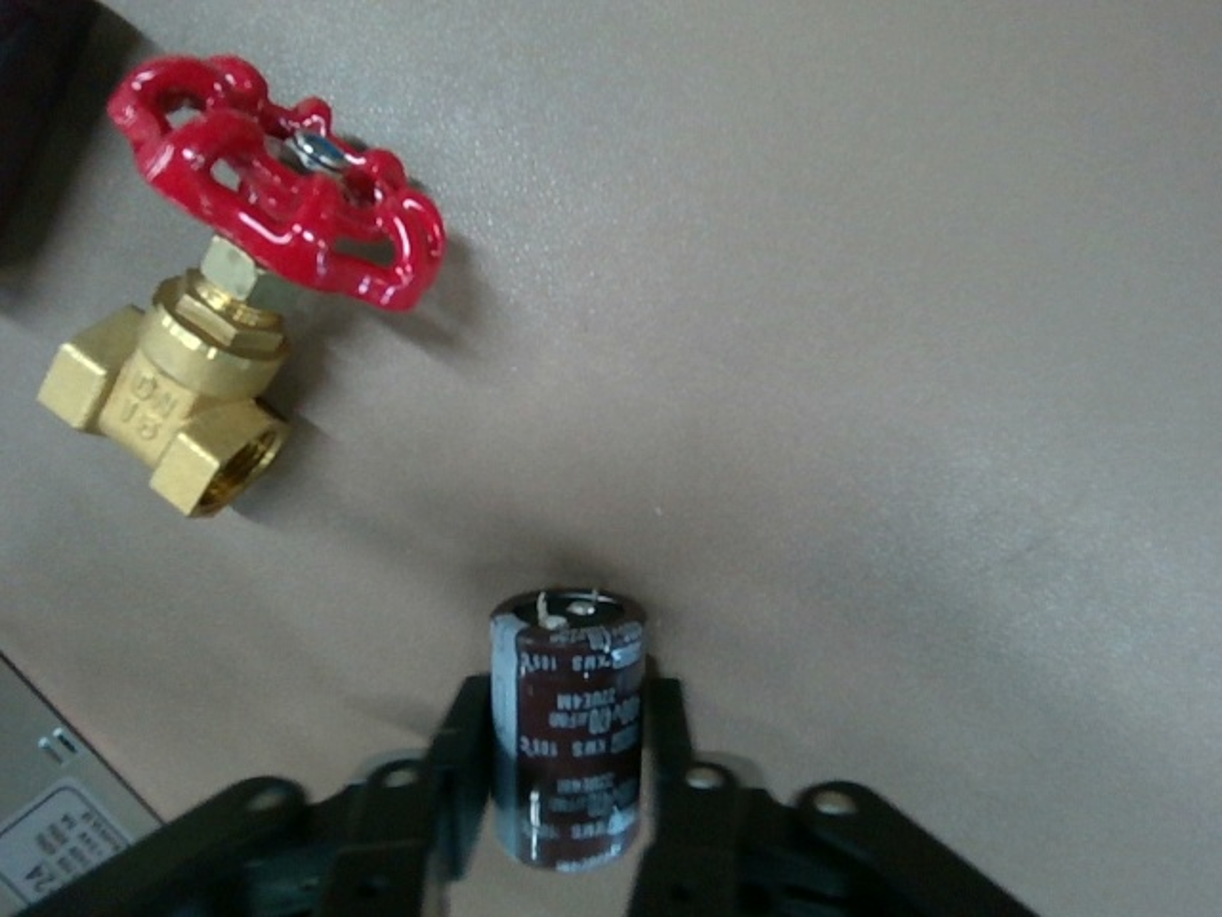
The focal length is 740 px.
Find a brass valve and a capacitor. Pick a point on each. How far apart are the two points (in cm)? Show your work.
Brass valve: at (222, 287), depth ~ 12.2 cm
Capacitor: at (568, 726), depth ~ 13.2 cm
Difference in the image plane ~ 9.5 cm
Depth difference = 13.2 - 12.2 = 1.0 cm
Distance = sqrt(difference in the image plane**2 + depth difference**2) = sqrt(9.5**2 + 1.0**2) = 9.6 cm
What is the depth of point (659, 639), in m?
0.159
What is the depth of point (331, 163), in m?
0.117
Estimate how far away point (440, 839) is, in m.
0.112
